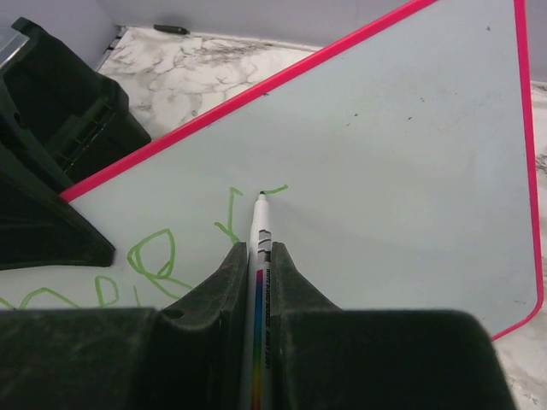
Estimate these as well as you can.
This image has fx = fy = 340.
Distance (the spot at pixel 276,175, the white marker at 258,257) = 6.0 centimetres
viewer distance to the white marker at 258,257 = 13.9 centimetres
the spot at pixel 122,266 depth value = 19.3 centimetres
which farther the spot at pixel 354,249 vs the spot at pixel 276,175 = the spot at pixel 354,249
